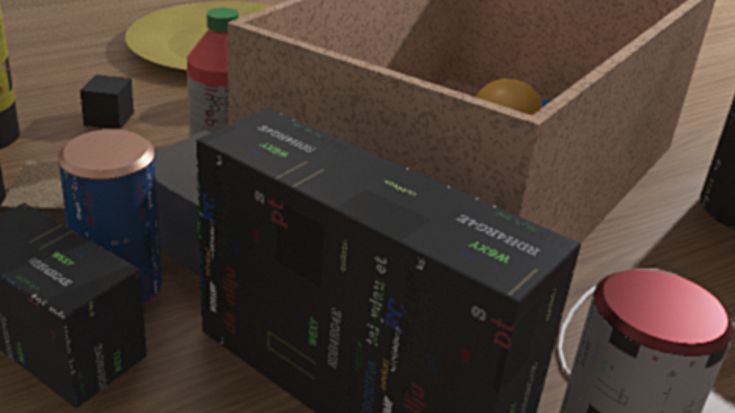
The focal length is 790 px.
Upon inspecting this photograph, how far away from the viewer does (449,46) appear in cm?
93.3

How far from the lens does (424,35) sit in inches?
34.35

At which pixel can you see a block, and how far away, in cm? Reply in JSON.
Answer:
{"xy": [107, 102], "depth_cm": 78.3}

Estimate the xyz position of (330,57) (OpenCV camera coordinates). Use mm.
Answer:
(-26, -107, 565)

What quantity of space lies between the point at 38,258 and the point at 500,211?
28.9 cm

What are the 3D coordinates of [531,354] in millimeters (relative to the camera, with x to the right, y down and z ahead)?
(82, 74, 421)

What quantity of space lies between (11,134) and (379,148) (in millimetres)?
408

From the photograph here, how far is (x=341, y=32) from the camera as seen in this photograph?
73.5 cm

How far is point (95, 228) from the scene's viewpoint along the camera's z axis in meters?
0.519

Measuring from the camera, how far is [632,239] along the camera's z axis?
0.709m

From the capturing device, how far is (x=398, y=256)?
40.6 cm

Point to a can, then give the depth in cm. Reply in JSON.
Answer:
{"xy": [638, 385], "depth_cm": 42.7}

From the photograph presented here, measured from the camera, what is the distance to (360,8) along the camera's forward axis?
0.746 m

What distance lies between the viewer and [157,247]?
0.565m
